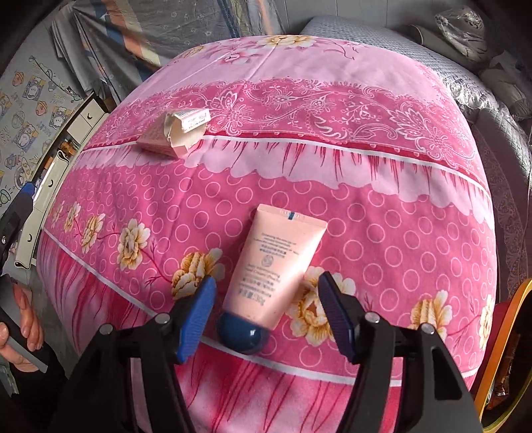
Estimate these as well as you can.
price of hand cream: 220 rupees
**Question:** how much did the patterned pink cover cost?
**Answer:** can't tell from the photo

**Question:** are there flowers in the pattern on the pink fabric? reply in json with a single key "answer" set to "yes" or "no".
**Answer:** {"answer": "yes"}

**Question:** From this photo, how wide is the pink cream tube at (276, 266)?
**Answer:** about 4.1 cm

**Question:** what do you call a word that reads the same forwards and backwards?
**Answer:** a palindrome

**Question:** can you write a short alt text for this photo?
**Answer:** a robot gripper reaches toward a pale pink tube lying on a pink floral cover.

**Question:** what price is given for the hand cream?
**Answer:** the hand cream is listed at 220 rupees.

